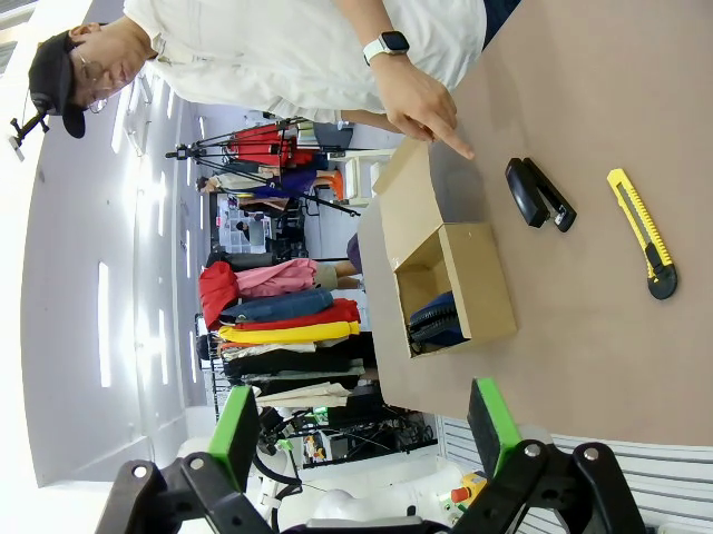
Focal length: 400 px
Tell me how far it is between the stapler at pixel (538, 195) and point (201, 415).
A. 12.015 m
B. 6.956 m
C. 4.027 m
B.

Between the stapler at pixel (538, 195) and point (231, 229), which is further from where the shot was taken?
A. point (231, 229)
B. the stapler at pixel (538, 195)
A.

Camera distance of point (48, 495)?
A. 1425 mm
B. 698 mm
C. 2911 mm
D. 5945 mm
A.

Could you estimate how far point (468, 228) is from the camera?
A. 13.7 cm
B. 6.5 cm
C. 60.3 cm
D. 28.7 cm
C.

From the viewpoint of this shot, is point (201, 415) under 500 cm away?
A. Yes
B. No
B.

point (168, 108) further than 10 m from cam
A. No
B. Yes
A.

